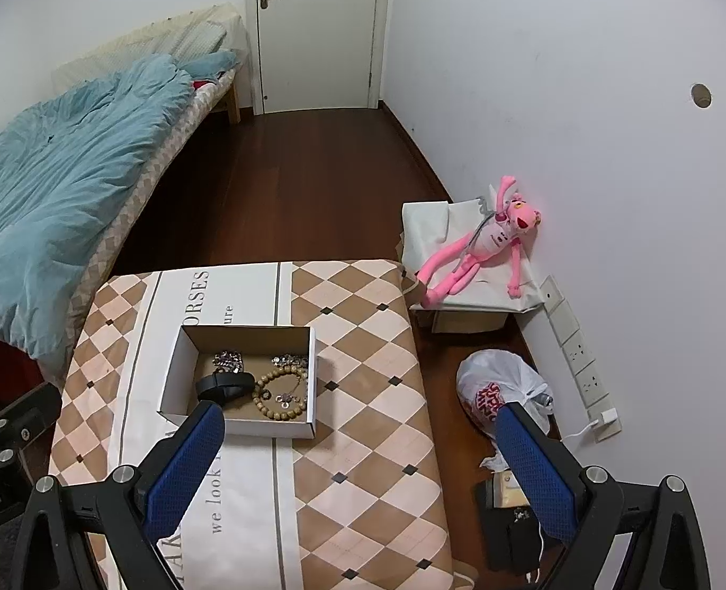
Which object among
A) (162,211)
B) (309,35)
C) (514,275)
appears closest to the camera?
(514,275)

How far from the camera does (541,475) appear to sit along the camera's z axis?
0.07 metres

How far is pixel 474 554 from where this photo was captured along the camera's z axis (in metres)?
0.58

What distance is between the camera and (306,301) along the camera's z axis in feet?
1.62

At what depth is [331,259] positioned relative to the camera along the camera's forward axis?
3.925 ft

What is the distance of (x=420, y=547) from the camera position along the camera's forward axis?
0.932 feet

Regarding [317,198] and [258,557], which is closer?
[258,557]

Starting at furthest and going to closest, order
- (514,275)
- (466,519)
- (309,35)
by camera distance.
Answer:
(309,35) → (514,275) → (466,519)

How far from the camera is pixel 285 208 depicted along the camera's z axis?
137.1 centimetres

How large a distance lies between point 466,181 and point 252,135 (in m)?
1.45

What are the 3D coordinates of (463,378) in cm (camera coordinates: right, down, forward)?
(26.7, 22.0, 81.6)

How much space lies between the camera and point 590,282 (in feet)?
2.02

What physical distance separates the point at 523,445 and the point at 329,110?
2.58 meters

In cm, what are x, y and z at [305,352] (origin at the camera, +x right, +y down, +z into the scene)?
(-7.7, 7.7, 42.7)

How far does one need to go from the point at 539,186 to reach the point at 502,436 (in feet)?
2.79

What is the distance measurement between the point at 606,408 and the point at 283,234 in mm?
1224

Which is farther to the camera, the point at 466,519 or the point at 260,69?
the point at 260,69

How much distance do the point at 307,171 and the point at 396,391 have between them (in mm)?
1426

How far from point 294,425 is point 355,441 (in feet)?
0.30

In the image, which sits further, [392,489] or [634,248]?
[634,248]

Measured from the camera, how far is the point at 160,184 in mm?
1490

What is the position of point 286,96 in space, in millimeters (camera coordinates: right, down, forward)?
(-553, -1471, 2046)

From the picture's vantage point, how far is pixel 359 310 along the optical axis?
1.608ft
